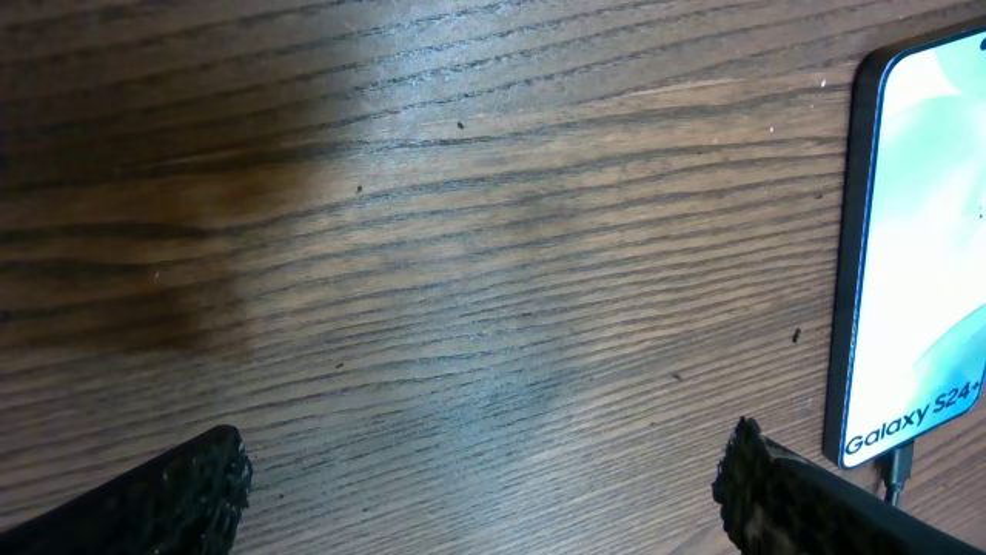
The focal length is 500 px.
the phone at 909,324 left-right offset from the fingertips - Right: 14.8 cm.
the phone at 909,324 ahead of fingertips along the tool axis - 8.0 cm.
